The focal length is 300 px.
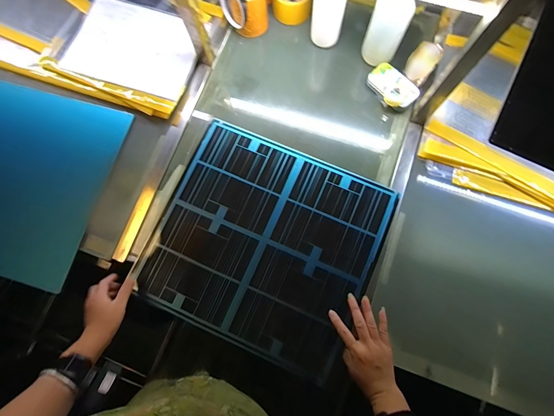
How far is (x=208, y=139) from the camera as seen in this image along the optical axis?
2.247 feet

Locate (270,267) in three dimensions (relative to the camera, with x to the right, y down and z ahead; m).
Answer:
(-0.013, 0.122, 0.625)

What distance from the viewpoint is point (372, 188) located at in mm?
651

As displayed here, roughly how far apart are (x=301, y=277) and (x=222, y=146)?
332mm

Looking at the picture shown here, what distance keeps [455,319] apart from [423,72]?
54.5cm

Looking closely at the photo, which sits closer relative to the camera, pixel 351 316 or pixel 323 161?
pixel 351 316

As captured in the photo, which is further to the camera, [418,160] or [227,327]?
[418,160]

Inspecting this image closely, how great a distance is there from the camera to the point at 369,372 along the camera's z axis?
0.531 metres

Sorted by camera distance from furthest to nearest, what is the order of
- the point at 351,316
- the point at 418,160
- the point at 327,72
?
the point at 327,72
the point at 418,160
the point at 351,316

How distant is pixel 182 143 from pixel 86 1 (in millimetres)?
457

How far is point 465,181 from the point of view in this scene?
25.64 inches

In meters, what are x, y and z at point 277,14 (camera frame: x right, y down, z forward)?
(-0.001, -0.454, 0.714)

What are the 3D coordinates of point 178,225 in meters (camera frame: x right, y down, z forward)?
(-0.210, 0.038, 0.647)

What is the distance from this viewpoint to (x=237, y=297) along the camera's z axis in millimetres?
615

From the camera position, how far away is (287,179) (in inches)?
26.10

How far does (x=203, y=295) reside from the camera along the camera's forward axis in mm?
617

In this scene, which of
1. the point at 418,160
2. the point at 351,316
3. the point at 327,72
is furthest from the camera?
the point at 327,72

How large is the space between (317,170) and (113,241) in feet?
1.513

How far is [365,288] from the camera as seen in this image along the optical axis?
1.991 ft

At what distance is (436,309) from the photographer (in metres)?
0.714

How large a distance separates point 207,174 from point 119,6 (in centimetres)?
47.0

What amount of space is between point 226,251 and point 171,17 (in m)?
0.568

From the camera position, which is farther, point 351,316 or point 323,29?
point 323,29
